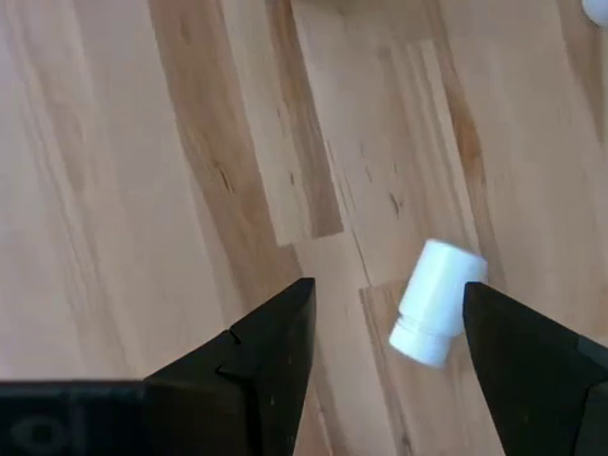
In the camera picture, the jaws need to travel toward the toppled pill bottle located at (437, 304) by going down.
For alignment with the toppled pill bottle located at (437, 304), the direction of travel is right.
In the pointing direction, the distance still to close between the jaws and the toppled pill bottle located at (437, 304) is 0.121 m.
